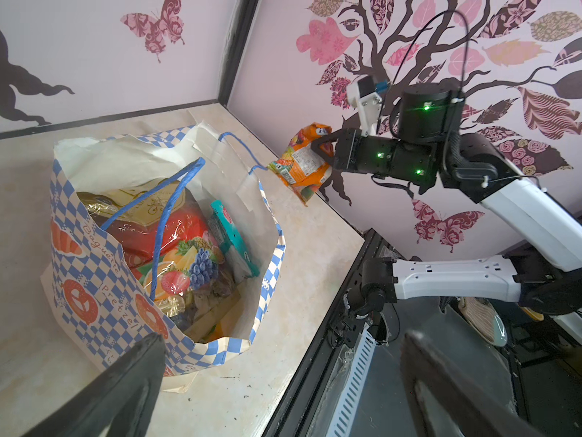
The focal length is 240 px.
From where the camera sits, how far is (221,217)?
0.394 meters

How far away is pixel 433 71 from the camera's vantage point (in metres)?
0.599

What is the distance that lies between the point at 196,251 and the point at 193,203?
0.309ft

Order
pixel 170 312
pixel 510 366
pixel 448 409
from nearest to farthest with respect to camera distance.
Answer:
pixel 448 409
pixel 170 312
pixel 510 366

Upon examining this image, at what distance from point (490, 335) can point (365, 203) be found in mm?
521

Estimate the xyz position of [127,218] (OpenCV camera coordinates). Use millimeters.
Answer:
(-205, 0, 297)

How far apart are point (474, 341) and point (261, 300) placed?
800mm

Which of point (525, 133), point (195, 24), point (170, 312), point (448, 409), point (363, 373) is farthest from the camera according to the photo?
point (195, 24)

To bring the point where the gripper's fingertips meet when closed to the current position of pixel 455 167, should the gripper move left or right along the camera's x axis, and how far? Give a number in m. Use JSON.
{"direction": "right", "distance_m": 0.220}

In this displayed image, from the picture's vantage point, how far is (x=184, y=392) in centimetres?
37.5

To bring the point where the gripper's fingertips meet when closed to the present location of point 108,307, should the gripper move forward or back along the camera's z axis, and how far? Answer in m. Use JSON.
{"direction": "forward", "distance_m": 0.140}

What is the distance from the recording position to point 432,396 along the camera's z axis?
8.3cm

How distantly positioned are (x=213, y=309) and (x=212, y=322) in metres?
0.017

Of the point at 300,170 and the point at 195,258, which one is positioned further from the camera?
the point at 300,170

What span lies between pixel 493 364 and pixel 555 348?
3.309 ft

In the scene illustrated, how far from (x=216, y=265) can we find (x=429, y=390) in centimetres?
34.3

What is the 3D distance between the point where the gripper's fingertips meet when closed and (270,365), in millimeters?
414

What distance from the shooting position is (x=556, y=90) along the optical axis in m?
0.516

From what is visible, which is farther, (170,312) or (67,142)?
(170,312)

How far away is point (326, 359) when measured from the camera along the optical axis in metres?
0.519

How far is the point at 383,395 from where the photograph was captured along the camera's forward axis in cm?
52.7

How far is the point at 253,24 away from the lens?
77.0 cm

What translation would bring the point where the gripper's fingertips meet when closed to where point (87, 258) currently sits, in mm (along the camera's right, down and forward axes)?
(-185, -13, 124)

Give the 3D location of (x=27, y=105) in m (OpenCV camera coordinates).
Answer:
(-0.562, -0.224, 0.483)

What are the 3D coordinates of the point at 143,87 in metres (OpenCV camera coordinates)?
(-0.425, -0.350, 0.665)

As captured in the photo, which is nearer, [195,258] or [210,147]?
[195,258]

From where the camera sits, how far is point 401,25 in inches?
23.19
